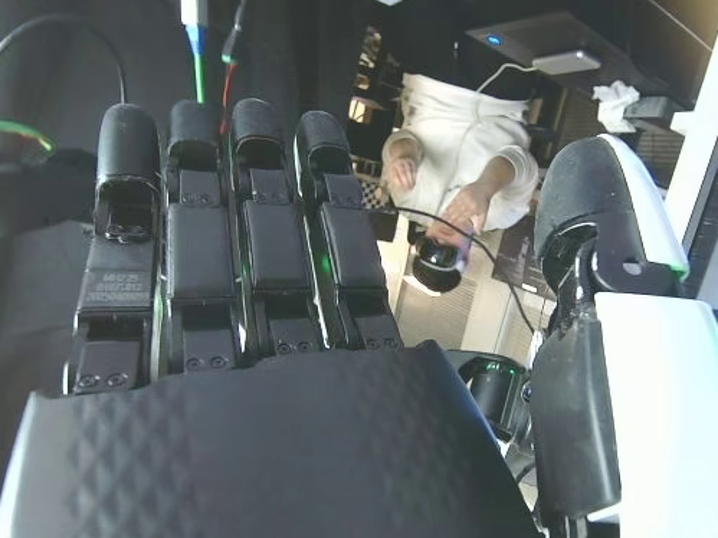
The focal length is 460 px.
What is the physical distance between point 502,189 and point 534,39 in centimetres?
51.8

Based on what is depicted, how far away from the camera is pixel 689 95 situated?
3.137 ft

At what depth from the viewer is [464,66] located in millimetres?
1280

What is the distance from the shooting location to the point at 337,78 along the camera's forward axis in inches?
40.70

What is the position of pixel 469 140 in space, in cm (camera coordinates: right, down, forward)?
(32.5, -37.6, 135.4)

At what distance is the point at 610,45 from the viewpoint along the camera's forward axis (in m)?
0.811

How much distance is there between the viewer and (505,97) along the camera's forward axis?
1.319 m

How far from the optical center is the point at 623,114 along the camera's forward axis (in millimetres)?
1016

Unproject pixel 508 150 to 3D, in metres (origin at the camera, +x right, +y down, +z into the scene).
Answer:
(0.438, -0.347, 1.343)

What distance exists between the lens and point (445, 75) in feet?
4.297

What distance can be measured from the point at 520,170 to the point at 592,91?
343 mm

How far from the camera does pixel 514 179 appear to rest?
1338 millimetres

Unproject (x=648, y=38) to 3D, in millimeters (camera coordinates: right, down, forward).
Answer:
(541, -435, 835)

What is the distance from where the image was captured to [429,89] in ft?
4.390
